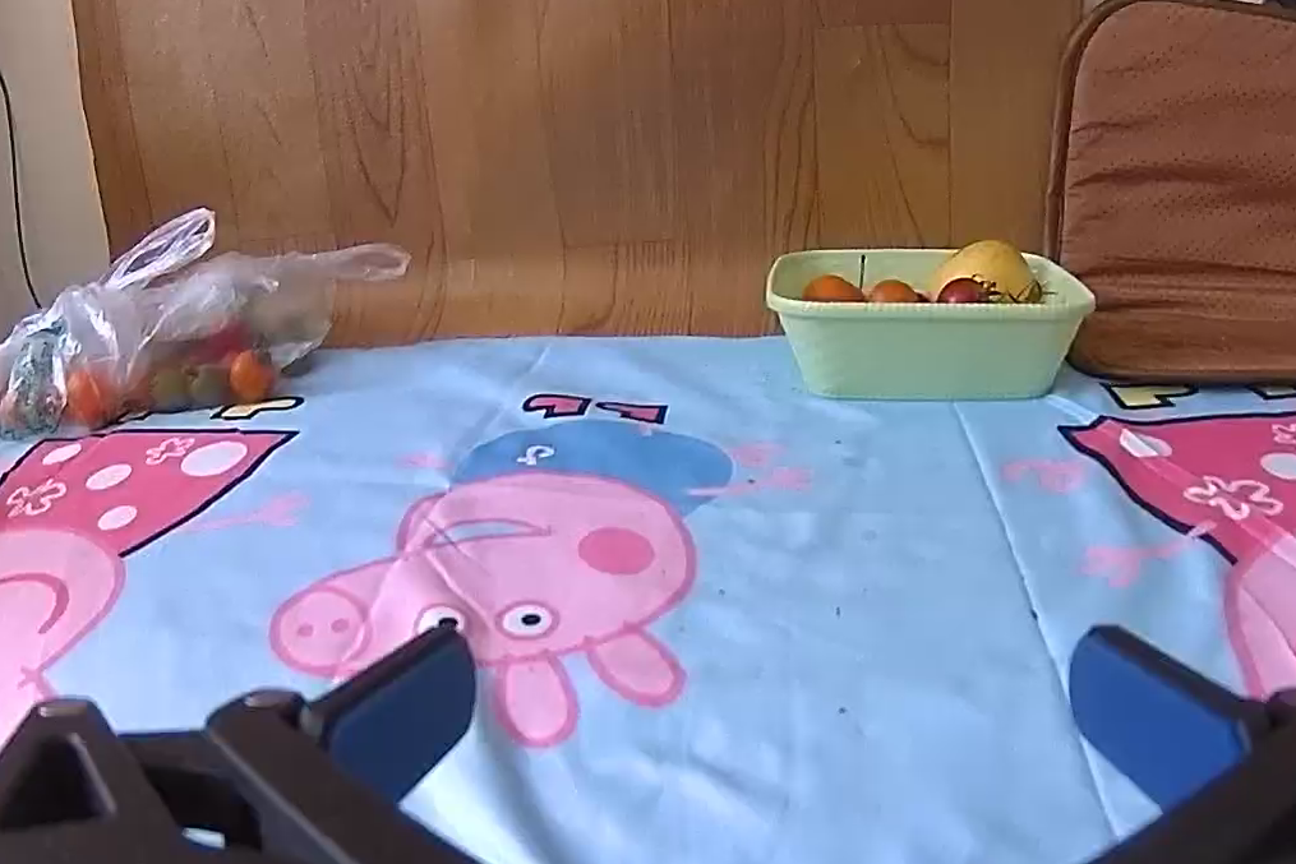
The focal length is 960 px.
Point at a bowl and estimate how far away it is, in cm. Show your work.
Pixel: (931, 340)
Edges: (782, 324), (1079, 324)
Size in pixels = 1079 - 782 = 297 px
Actual size: about 15.2 cm
Depth = focal length * actual size / size in pixels = 960 * 15.2 / 297 = 49.1 cm
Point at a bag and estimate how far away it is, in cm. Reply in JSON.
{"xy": [162, 337], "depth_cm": 49.3}
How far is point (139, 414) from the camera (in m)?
0.496
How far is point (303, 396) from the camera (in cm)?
52.4
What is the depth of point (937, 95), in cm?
59.3
